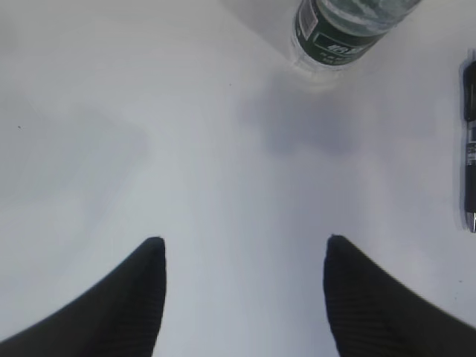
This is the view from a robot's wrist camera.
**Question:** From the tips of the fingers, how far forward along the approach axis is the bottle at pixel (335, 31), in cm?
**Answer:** approx. 12.2cm

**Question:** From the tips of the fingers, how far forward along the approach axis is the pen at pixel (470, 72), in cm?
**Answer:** approx. 19.1cm

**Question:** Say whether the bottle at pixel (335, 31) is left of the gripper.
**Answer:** no

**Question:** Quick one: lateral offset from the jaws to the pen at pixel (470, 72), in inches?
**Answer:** right 6.9in

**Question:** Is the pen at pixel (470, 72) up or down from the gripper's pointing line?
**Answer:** up

